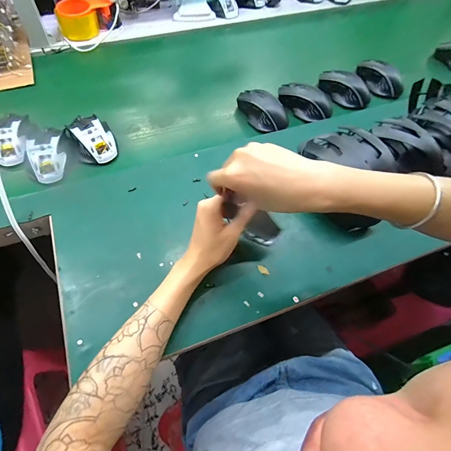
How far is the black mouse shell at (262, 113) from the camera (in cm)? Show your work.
Edge pixels: (239, 110), (285, 110)
Physical size: about 9.1 cm
Size in the image = 285 - 239 = 46 px
Focal length: about 280 px
Depth = focal length * physical size / size in the image = 280 * 9.1 / 46 = 55.4 cm
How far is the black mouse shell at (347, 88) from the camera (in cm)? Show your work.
Edge pixels: (326, 71), (365, 108)
Physical size: about 11.6 cm
Size in the image = sqrt((365 - 326)^2 + (108 - 71)^2) = 54 px
Depth = focal length * physical size / size in the image = 280 * 11.6 / 54 = 60.1 cm
